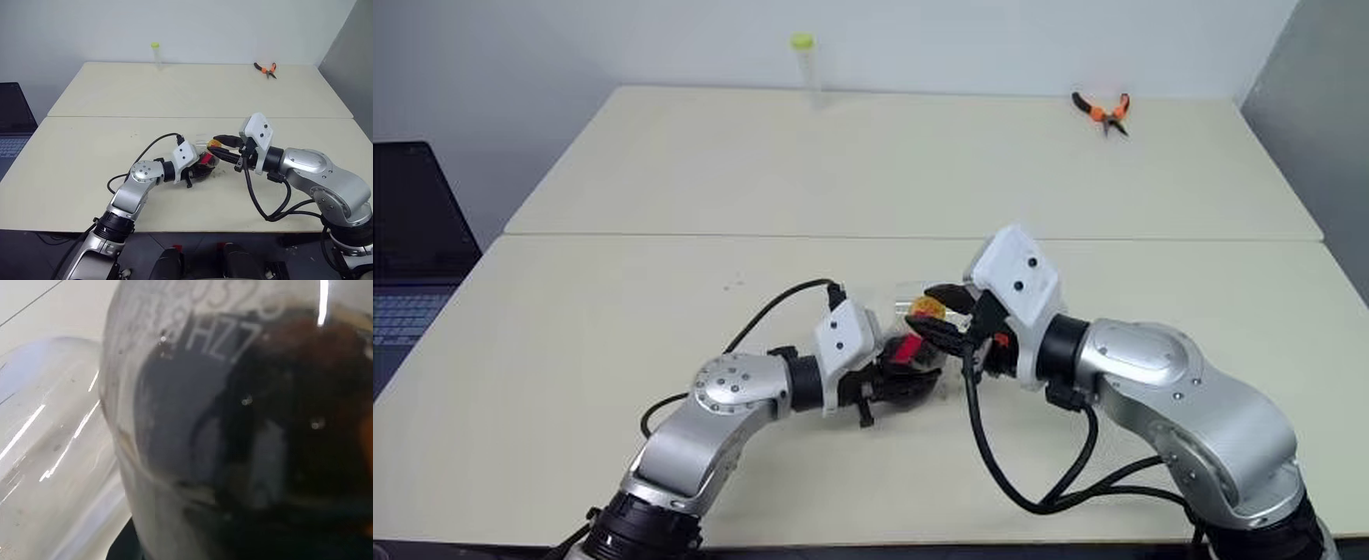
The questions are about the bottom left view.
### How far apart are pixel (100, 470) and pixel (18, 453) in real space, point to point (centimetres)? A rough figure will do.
about 5 cm

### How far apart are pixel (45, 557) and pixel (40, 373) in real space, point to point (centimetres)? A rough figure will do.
about 12 cm

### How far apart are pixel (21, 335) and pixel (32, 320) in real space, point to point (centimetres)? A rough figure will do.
about 2 cm

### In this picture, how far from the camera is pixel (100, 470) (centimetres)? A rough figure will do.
about 17 cm

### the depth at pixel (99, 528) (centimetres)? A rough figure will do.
about 15 cm

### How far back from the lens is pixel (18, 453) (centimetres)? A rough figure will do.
about 19 cm

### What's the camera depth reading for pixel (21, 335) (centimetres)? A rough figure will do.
about 27 cm

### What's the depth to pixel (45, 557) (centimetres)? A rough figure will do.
about 15 cm

